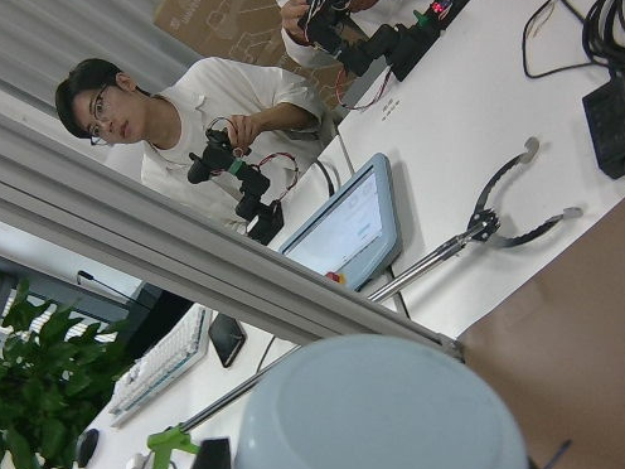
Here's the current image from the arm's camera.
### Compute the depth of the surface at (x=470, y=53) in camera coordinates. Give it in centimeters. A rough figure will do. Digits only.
93

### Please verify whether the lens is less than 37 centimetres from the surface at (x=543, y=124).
no

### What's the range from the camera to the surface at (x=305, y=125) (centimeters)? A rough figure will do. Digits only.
145

